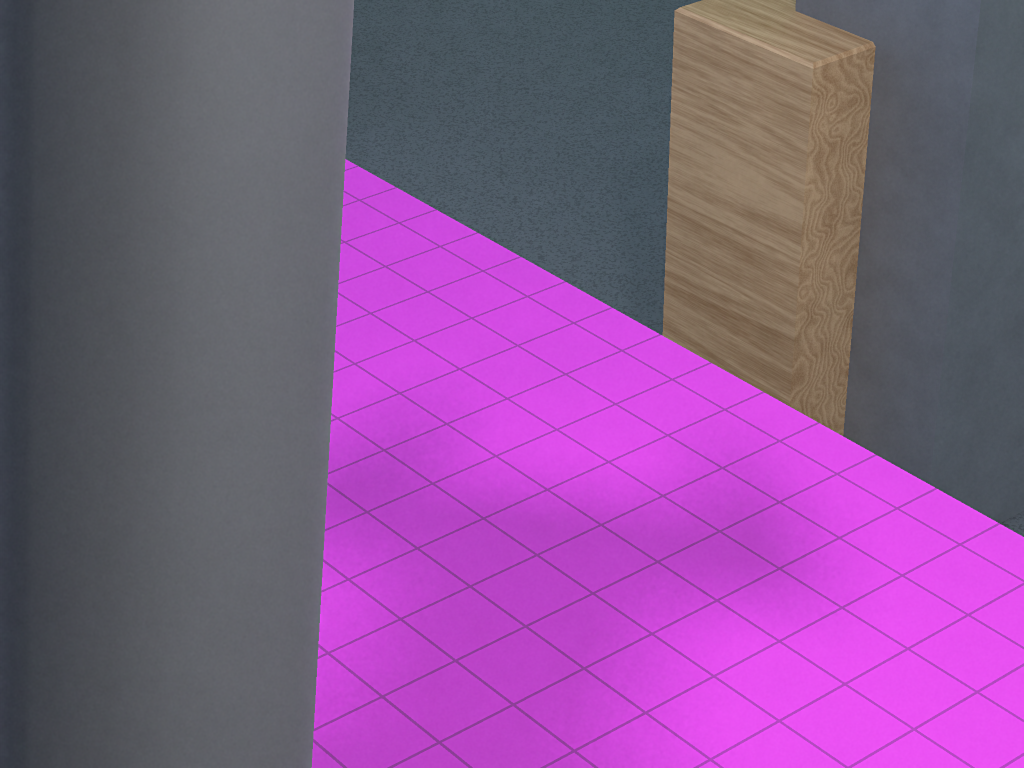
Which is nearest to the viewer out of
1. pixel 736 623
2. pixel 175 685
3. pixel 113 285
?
pixel 113 285

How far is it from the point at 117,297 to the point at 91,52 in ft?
0.13

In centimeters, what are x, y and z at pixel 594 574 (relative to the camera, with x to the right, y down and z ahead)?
(3.3, 7.7, 95.2)

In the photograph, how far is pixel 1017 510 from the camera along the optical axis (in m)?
2.66

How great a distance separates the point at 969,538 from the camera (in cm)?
97.4

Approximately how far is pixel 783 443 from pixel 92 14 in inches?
27.42

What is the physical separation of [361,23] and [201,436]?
11.876 ft

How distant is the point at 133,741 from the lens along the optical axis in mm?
416

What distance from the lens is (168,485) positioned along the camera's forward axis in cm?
39.9

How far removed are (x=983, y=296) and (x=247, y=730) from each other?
210.0cm

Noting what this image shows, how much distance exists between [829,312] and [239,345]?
2142 mm

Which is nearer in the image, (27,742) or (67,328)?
(67,328)

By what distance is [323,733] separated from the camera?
2.836 feet

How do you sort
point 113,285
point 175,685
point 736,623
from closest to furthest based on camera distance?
point 113,285 → point 175,685 → point 736,623

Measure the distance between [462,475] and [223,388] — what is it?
2.039ft

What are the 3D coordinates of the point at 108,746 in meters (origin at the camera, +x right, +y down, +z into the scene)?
(-0.071, 0.064, 0.416)

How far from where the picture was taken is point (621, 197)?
3381 millimetres

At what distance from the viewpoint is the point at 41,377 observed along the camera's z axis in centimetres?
39.9

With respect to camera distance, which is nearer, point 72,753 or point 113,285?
point 113,285

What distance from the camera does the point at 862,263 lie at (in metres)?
2.49

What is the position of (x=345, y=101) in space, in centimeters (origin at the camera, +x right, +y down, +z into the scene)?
(-2.9, -4.8, 40.4)

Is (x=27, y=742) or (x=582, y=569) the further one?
(x=582, y=569)

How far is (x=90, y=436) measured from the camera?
1.302ft
